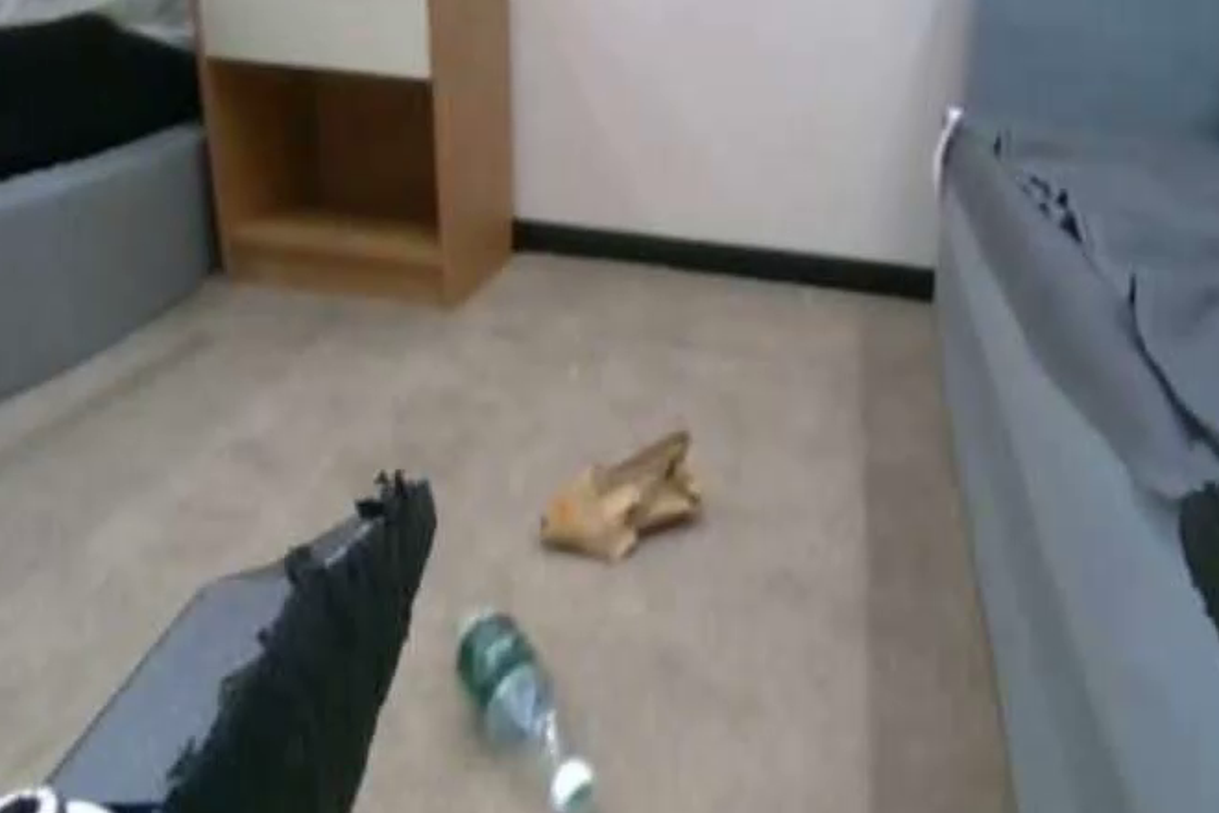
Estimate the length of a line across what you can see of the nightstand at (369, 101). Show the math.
Actual span ≈ 49.1 cm
Endpoints: (204, 106), (508, 97)
Span in pixels = sqrt((508 - 204)^2 + (106 - 97)^2) = 304 px
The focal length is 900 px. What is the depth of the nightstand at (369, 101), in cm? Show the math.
Depth = focal length * actual span / span in pixels = 900 * 49.1 / 304 = 145.4 cm
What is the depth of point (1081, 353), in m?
0.573
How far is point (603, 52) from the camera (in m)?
1.658
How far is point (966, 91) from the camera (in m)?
1.499
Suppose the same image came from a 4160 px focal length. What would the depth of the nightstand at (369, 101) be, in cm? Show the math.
Depth = focal length * actual span / span in pixels = 4160 * 49.1 / 304 = 671.9 cm
